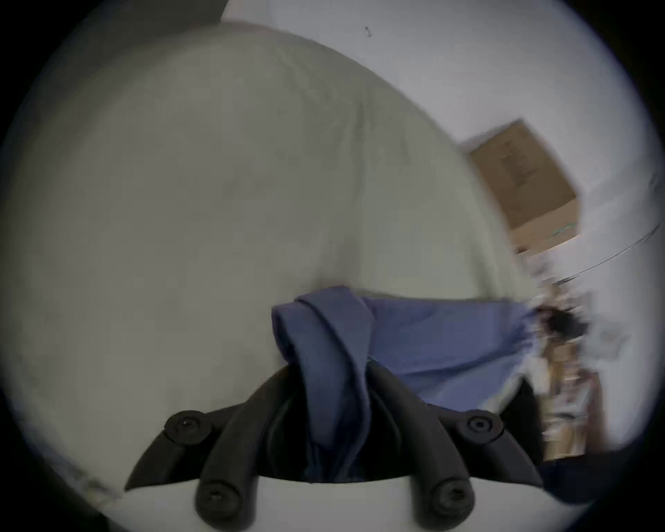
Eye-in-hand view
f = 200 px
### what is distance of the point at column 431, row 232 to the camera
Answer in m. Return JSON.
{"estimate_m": 0.227}

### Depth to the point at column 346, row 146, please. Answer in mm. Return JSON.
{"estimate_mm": 200}

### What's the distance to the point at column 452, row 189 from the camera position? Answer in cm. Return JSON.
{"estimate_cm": 34.5}

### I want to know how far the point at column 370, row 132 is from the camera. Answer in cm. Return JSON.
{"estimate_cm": 24.7}

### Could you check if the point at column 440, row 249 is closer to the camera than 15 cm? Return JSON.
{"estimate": false}

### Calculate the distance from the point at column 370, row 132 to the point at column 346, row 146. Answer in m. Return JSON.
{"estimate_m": 0.087}

